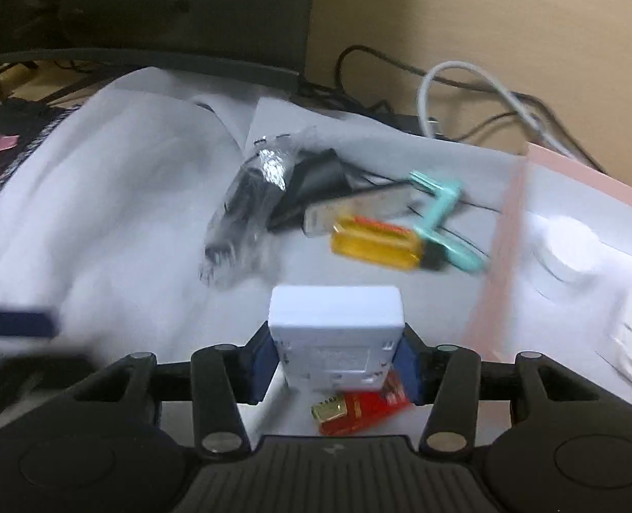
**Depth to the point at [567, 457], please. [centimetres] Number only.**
4.6

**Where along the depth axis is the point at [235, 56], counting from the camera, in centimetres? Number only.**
30.1

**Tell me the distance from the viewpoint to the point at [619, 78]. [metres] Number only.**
0.258

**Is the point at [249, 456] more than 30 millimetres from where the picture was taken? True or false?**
True.

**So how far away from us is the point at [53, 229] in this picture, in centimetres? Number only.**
24.5

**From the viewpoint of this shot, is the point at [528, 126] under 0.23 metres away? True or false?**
False.

